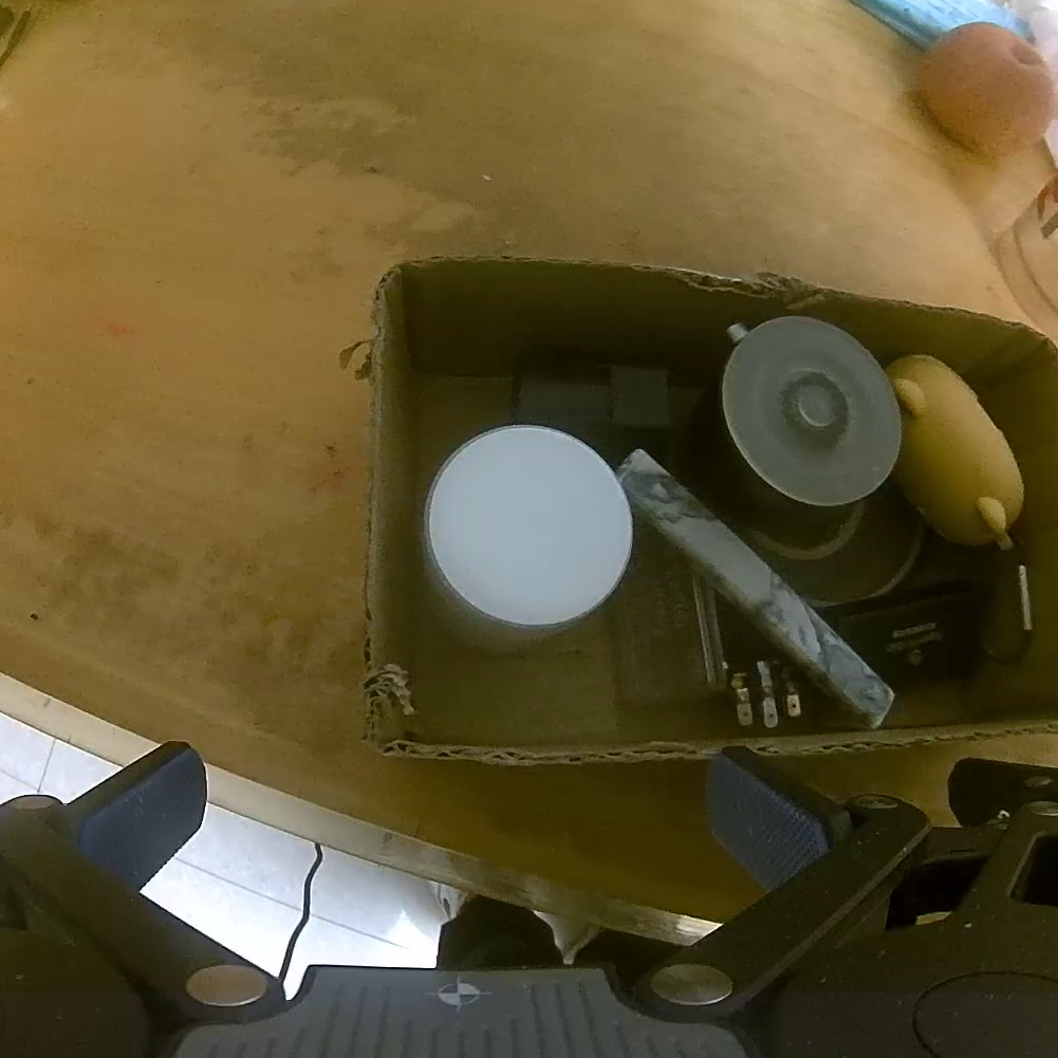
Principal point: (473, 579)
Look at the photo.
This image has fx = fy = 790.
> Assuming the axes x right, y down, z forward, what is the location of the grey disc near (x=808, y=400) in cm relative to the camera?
[9.9, -4.9, 20.4]
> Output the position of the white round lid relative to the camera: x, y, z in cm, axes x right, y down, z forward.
[1.8, -1.1, 19.6]
